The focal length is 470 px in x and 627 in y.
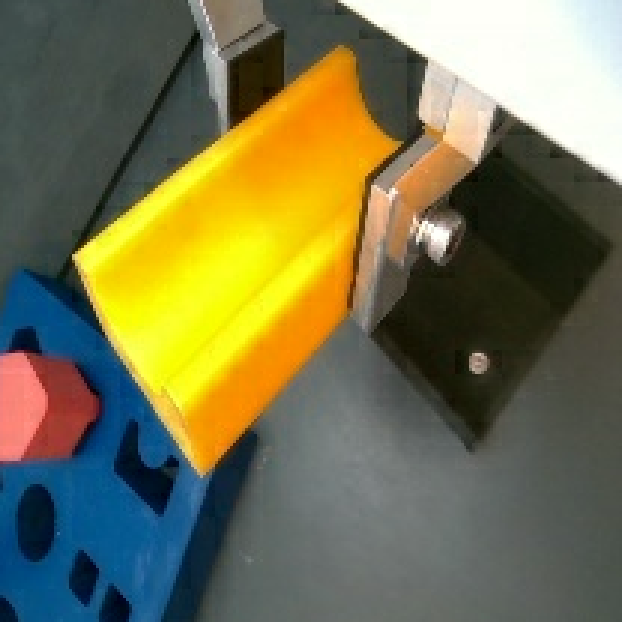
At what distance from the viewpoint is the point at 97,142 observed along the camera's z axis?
394 mm

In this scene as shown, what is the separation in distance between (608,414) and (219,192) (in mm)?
243

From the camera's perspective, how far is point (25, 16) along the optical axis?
0.35m

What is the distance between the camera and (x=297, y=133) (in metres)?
0.16

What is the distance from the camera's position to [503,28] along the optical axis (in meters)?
0.07

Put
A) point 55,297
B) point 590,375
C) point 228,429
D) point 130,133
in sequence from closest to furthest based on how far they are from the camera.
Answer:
1. point 228,429
2. point 590,375
3. point 55,297
4. point 130,133

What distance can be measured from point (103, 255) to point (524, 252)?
0.24 meters

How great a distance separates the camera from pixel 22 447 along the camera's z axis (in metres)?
0.28

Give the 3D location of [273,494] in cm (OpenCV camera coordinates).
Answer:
(-2.7, 9.8, 32.8)

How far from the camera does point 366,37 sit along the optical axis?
1.152ft

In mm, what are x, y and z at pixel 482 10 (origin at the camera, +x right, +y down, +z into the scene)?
(24, -32, 69)

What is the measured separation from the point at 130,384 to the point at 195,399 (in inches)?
9.37

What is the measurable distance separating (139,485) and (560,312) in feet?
0.93

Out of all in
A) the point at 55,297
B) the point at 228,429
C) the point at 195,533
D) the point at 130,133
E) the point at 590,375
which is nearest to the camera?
the point at 228,429

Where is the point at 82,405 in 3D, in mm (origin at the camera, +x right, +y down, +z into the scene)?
(-157, 48, 308)

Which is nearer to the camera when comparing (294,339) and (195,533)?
(294,339)

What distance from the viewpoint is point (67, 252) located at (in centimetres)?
41.2

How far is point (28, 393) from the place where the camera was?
285 millimetres

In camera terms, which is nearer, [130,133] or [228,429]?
[228,429]

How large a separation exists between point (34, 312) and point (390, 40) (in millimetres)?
316

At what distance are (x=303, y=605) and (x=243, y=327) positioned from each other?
9.62 inches

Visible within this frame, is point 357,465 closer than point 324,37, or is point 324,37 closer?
point 357,465

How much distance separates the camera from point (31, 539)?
0.35m
